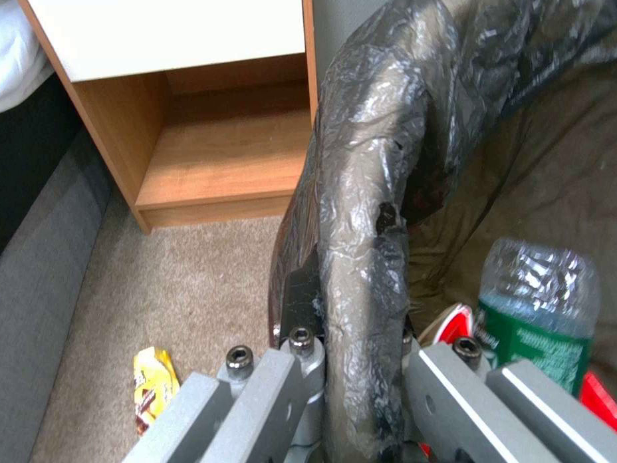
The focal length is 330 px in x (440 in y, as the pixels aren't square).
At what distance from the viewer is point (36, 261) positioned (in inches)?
19.22

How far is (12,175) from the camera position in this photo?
460 mm

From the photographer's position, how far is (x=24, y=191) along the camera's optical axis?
1.564 feet

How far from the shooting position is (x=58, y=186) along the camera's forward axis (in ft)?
1.792

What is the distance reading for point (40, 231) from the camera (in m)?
0.499

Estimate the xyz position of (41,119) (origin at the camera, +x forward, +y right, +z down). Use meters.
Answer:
(0.509, -0.423, -0.133)

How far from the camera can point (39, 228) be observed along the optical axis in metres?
0.497

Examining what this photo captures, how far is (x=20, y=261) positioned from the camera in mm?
459

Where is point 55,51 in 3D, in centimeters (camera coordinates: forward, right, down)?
(49.3, -38.7, -20.7)

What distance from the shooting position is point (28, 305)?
473mm

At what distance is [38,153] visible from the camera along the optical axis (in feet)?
1.656
